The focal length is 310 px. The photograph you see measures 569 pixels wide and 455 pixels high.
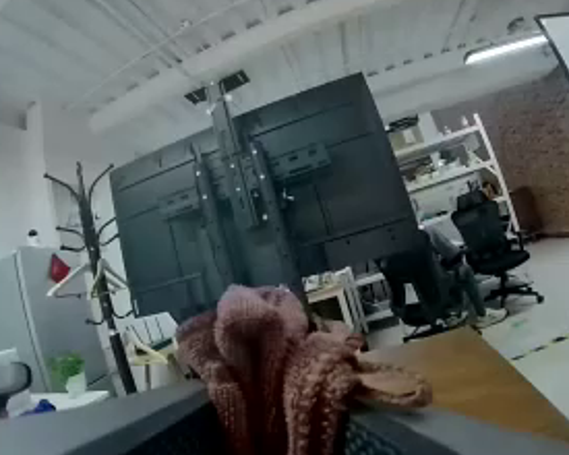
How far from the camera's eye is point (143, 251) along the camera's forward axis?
1274 millimetres

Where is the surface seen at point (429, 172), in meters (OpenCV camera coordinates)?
(1.718, -0.651, 3.513)

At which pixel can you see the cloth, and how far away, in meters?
(280, 406), 0.090 meters

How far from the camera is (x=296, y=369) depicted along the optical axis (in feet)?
0.293

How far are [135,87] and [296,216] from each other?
94.33 inches

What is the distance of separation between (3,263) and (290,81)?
3111mm

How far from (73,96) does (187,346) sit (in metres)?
3.170

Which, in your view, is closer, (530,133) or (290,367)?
(290,367)

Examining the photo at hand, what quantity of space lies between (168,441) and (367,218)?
1.067m

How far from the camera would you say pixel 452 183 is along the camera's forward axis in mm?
3549

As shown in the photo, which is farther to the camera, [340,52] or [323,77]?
[323,77]

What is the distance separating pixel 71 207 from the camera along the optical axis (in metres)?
2.264

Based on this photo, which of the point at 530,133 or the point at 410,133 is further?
the point at 530,133

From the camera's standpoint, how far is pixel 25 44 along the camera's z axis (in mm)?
1606

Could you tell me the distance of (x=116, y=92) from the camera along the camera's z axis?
2555 millimetres

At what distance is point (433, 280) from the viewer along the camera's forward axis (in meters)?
2.153

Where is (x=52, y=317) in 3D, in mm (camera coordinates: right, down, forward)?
(-1265, 493, 1432)

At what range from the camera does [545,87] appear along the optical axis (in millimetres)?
3407
